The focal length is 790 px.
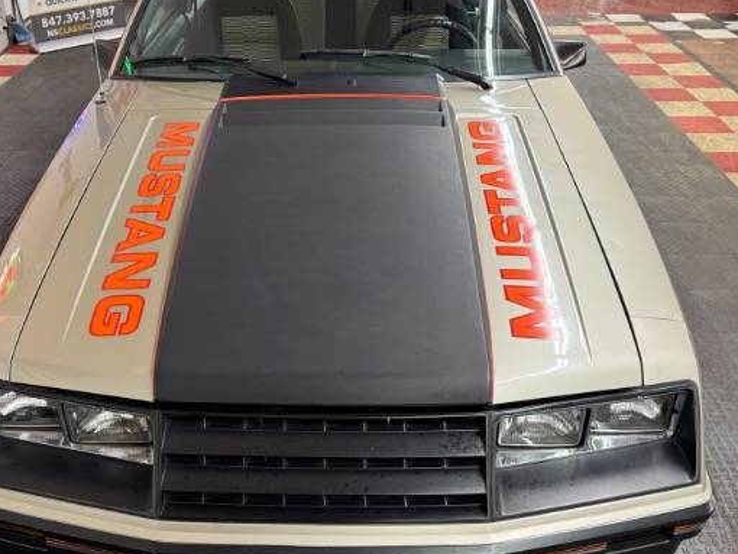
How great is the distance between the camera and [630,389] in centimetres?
158

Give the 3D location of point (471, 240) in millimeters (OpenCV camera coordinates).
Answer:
(234, -83, 1839)

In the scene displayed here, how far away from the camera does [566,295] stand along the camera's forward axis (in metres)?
1.71

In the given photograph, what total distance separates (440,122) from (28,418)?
1.33 m

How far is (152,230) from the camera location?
1.87m

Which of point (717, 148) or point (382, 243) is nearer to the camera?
point (382, 243)

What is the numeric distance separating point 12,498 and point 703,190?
12.9ft

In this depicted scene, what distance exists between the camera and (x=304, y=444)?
1501mm

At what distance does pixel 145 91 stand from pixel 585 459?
175 cm

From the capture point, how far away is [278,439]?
150cm

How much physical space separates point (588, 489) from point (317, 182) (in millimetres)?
966

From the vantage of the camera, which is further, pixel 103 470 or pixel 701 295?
pixel 701 295

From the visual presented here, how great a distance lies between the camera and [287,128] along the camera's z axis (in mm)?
2189

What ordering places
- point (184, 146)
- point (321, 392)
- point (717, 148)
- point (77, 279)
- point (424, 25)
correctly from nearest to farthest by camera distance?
point (321, 392) → point (77, 279) → point (184, 146) → point (424, 25) → point (717, 148)

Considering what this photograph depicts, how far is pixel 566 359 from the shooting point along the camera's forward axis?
5.13 ft

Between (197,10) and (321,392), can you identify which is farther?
(197,10)

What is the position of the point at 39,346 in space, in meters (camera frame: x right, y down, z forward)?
(-0.68, 0.14, 1.58)

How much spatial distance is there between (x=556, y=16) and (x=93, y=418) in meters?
7.01

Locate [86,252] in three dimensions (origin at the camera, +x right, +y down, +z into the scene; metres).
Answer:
(-0.67, -0.06, 1.84)

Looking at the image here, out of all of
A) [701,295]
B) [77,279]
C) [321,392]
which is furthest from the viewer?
[701,295]

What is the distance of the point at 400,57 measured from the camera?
2.55 meters

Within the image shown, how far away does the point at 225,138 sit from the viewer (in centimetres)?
217

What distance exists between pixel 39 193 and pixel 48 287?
0.53m
